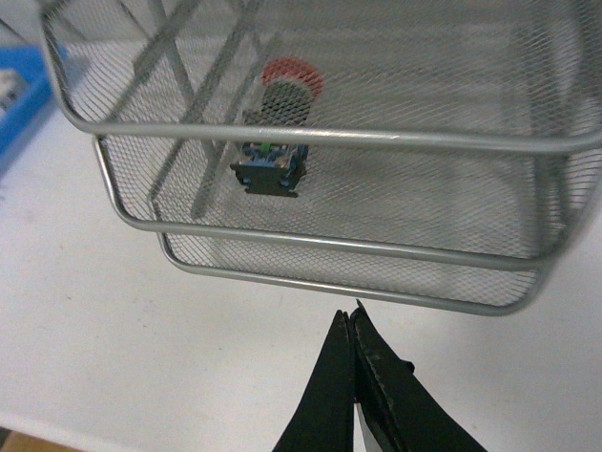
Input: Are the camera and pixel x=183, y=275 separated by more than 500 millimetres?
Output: no
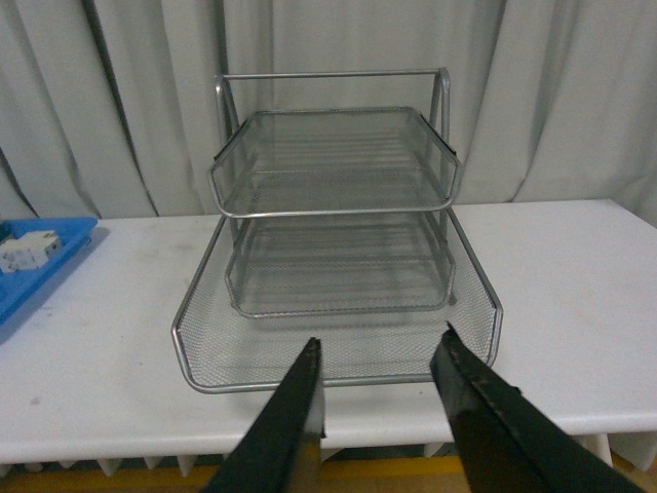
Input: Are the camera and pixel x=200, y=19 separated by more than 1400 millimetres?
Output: no
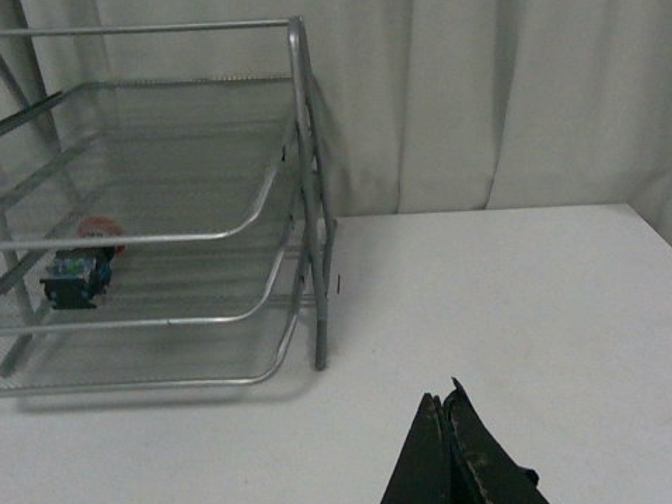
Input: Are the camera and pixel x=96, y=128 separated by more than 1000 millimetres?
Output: no
